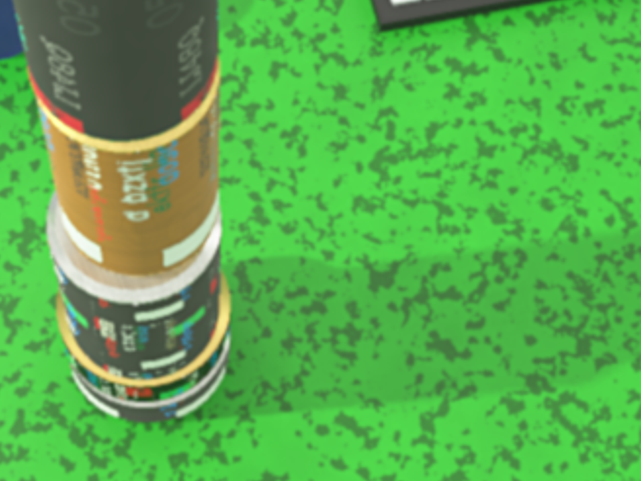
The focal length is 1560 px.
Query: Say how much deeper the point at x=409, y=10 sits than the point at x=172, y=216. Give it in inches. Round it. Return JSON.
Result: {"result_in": 12}
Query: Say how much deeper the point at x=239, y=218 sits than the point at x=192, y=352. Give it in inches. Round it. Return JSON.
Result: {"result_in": 5}
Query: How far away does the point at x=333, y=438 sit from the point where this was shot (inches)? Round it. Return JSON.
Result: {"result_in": 32}
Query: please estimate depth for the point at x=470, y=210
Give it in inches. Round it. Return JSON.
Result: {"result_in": 34}
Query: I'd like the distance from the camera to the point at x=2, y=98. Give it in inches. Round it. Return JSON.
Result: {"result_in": 34}
